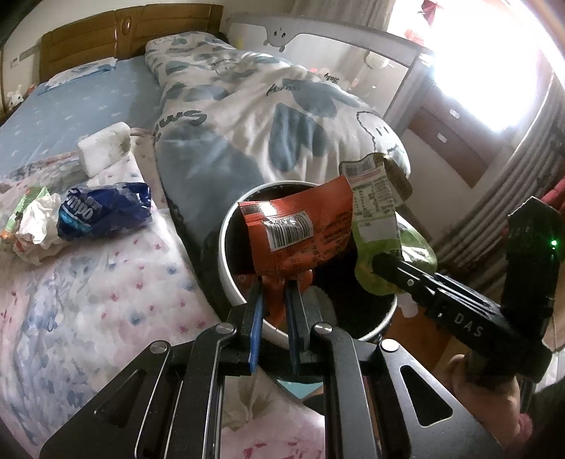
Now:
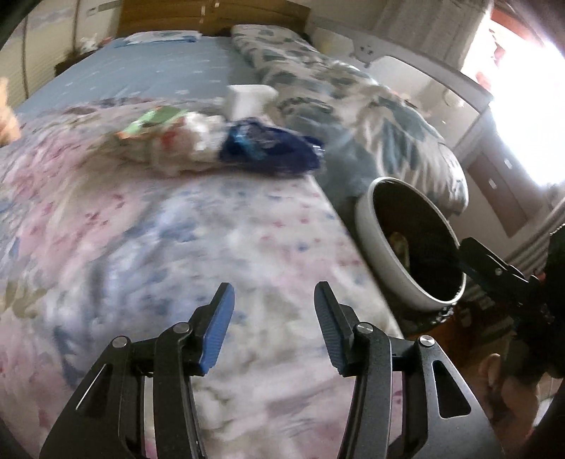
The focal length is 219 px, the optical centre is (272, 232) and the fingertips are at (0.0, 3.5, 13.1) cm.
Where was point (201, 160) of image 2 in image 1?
[52, 244]
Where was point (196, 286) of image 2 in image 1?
[63, 369]
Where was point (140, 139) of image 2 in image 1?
[12, 238]
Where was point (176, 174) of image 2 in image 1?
[40, 263]
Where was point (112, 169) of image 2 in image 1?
[8, 265]
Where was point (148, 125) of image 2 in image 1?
[19, 217]
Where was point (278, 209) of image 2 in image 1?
[112, 280]
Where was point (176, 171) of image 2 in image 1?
[39, 261]
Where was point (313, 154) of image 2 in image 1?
[135, 205]
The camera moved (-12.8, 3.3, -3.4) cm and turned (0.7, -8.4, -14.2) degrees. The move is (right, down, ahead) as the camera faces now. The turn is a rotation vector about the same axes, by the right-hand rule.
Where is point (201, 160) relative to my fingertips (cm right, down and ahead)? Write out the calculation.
Same point in image 1: (52, 244)
Lens distortion: too large to triangulate
Depth by eye ≈ 20.0 cm
Right of the camera ≈ -7.0 cm
Down from the camera ≈ -7.0 cm
From the fingertips = (right, down, depth) - fingertips = (-7.0, -7.0, 20.0) - (0.0, 3.5, 13.1) = (-7.0, -10.5, 6.9) cm
Is that point where the fingertips would close? no
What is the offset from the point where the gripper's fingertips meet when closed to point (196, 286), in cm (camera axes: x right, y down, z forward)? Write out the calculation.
Same point in image 1: (63, 369)
Lens distortion: too large to triangulate
Depth by eye ≈ 14.5 cm
Right of the camera ≈ -5.4 cm
Down from the camera ≈ 3.8 cm
From the fingertips = (right, down, depth) - fingertips = (-5.4, 3.8, 14.5) - (0.0, 3.5, 13.1) = (-5.4, 0.3, 1.4) cm
Is that point where the fingertips would close? no
